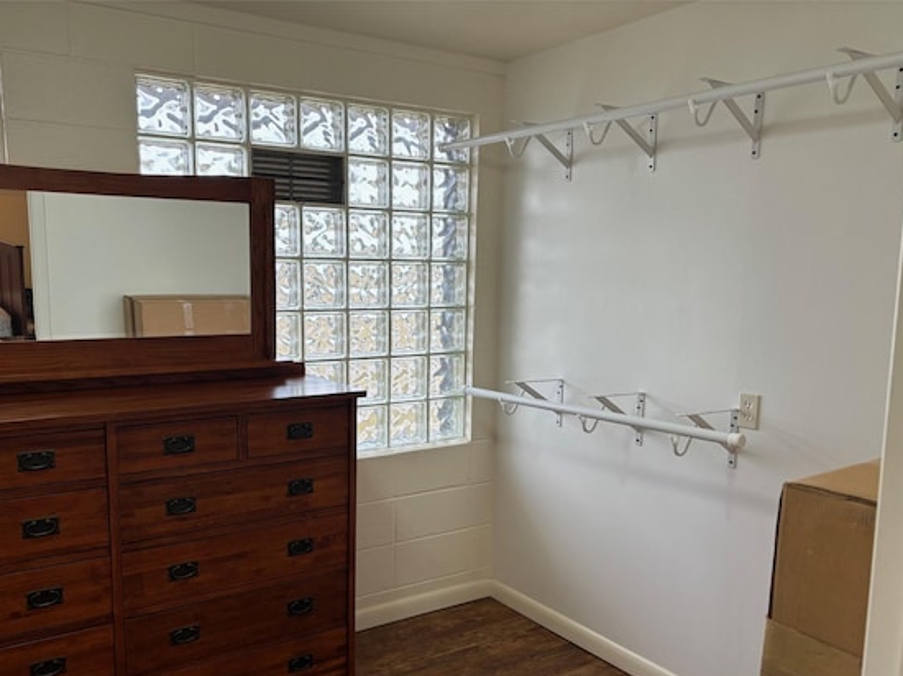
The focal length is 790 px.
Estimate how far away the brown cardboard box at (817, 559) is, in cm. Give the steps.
Opposite edges: (875, 460), (855, 657)
Actual size: about 22.3 cm
Size in the image = sqrt((875 - 855)^2 + (657 - 460)^2) = 198 px
Depth = focal length * actual size / size in the image = 790 * 22.3 / 198 = 89.0 cm
